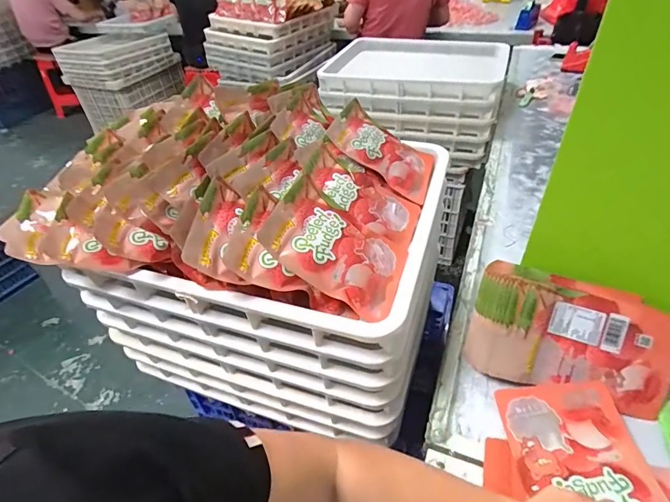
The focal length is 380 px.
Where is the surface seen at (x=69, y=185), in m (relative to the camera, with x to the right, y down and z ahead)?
(-0.417, -0.103, 0.604)

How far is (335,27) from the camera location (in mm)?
2145

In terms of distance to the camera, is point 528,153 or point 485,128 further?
point 485,128

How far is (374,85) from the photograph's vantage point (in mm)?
1312

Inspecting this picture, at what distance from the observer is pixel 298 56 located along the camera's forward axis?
2.056 metres

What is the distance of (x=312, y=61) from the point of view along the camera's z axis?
2.133 meters

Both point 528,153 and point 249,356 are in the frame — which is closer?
point 249,356

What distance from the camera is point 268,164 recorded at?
2.017 feet

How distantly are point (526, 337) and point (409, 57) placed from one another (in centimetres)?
129.5

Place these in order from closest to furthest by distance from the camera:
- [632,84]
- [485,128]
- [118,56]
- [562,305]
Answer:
1. [632,84]
2. [562,305]
3. [485,128]
4. [118,56]

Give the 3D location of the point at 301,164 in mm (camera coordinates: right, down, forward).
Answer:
(-58, -147, 655)

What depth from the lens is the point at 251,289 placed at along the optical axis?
52.0cm

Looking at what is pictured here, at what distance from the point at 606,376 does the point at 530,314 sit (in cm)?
14.1

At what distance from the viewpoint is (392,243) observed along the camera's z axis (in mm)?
627

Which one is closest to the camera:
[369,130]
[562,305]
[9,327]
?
[562,305]

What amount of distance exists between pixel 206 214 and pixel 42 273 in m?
1.657

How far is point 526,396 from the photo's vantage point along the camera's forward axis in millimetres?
562

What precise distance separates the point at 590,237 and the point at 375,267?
1.071ft

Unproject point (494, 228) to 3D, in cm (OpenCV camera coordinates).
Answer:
(37.4, -5.3, 89.7)

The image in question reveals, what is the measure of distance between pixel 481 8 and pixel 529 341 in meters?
2.375

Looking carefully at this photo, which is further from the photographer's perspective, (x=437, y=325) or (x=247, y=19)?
(x=247, y=19)

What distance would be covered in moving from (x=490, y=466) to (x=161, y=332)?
58.5 cm

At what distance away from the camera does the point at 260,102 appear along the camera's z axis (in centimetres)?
73.6
